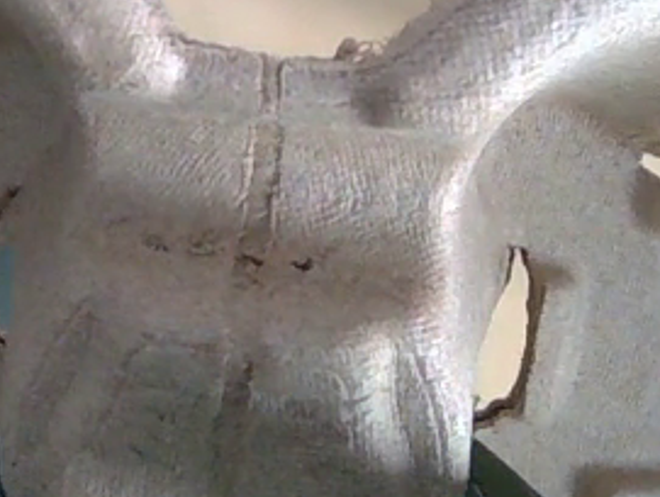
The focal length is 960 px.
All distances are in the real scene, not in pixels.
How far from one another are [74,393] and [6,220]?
0.098ft

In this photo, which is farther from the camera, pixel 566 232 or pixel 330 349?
pixel 566 232

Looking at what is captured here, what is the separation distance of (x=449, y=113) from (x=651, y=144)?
0.034 metres

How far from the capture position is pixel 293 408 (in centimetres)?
7.5

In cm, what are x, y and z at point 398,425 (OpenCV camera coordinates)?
(0.5, 1.4, 7.7)

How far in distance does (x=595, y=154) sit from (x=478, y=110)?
29mm

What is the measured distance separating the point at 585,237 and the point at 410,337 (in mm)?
35

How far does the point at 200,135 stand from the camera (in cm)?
7.4

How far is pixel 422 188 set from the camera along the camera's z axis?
0.076 metres

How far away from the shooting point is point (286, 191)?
0.075 metres

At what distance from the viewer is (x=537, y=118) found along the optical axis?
0.096 m

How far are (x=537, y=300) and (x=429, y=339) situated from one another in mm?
32

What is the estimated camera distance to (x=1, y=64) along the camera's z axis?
0.302ft

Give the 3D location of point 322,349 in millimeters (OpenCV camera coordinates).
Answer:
(-1, 8, 74)

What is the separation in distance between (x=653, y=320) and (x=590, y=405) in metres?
0.012

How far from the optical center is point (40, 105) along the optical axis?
9.3cm

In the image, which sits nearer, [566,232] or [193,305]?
[193,305]

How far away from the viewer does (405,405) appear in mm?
77

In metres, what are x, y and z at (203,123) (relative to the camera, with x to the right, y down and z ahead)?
(-0.010, -0.010, 0.074)

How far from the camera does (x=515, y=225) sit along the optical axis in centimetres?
10.1
